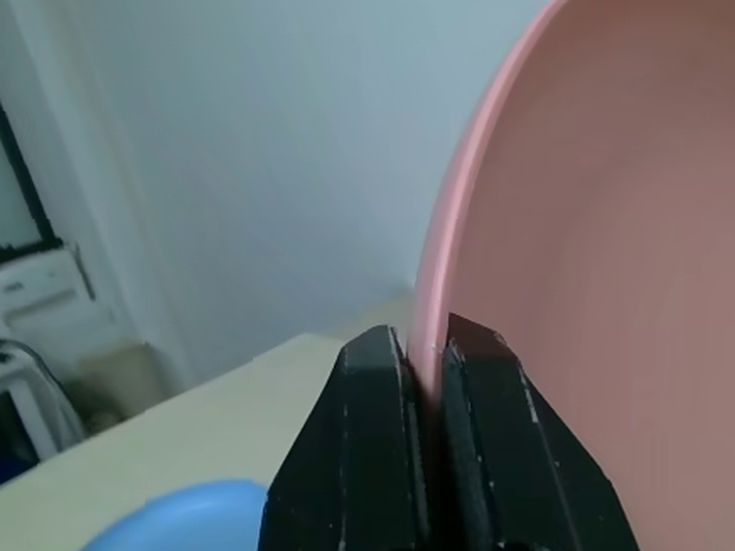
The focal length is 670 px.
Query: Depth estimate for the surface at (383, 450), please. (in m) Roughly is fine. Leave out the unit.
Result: 0.07
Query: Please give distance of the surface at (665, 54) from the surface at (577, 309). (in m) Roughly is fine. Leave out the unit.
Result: 0.06
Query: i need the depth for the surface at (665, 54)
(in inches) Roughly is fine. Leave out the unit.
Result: 5
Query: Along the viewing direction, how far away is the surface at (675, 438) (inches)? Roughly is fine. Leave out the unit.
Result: 6
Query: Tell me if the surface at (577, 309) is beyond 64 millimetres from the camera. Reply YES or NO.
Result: YES
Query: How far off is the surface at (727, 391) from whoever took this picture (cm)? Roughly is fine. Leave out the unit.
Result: 15
